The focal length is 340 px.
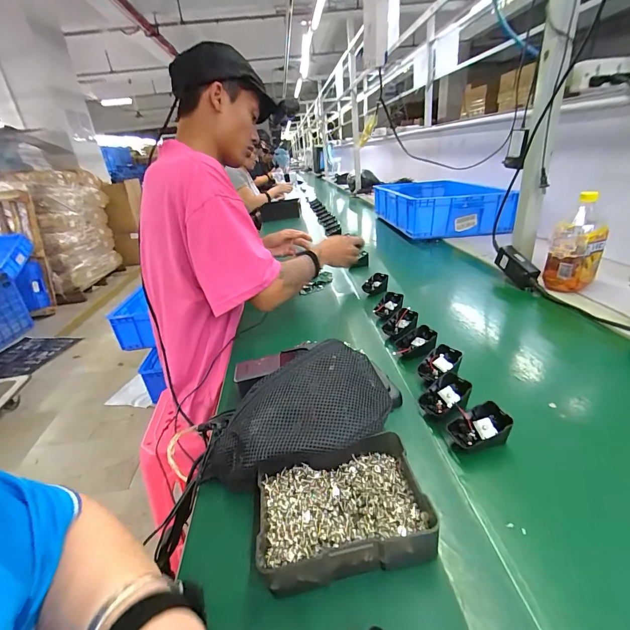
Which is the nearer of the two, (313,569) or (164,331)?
(313,569)

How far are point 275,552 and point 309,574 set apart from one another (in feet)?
0.13

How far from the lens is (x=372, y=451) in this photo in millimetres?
391

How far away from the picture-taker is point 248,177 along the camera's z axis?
2.32m

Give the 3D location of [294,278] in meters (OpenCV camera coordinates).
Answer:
(-0.042, -0.076, 0.705)

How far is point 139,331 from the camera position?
1.20 m

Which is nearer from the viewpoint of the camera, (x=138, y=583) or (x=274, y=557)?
(x=138, y=583)

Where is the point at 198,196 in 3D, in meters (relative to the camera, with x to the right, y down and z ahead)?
(-0.201, -0.204, 0.584)

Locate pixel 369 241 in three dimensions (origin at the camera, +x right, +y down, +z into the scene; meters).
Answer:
(0.310, -0.415, 1.921)

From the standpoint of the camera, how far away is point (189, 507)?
42.2cm

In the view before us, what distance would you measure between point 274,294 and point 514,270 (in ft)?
1.86

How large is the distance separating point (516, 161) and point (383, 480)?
78.2cm

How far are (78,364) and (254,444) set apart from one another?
224.4cm

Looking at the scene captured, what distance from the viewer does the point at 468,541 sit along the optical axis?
318 mm

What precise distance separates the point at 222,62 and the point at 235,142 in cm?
15.9

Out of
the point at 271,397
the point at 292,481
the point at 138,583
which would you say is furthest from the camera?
the point at 271,397

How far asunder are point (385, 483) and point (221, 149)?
77.9 centimetres

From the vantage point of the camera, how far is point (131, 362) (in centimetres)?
213.1

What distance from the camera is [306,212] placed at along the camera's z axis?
2684mm

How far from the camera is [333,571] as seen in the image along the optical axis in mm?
292

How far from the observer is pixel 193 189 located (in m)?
0.58

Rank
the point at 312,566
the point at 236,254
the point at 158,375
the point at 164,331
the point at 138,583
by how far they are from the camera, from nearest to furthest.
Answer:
the point at 138,583
the point at 312,566
the point at 236,254
the point at 164,331
the point at 158,375

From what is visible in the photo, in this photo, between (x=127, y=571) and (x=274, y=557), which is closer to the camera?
(x=127, y=571)
